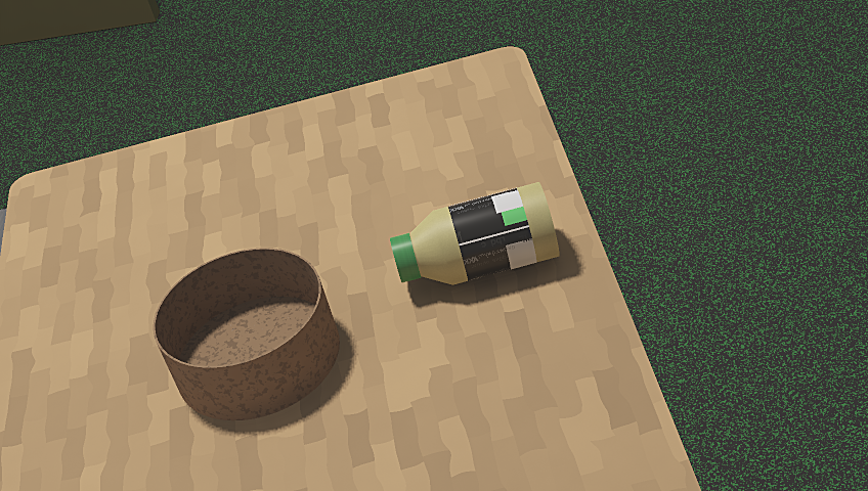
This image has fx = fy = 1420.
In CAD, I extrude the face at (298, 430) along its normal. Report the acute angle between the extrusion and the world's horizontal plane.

90 degrees

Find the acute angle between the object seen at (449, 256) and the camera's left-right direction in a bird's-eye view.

9 degrees

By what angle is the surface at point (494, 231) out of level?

48 degrees

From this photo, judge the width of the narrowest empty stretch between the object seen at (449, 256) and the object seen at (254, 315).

1.9 inches

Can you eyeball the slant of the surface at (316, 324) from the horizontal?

90 degrees

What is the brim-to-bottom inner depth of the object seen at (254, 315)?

1.6 inches

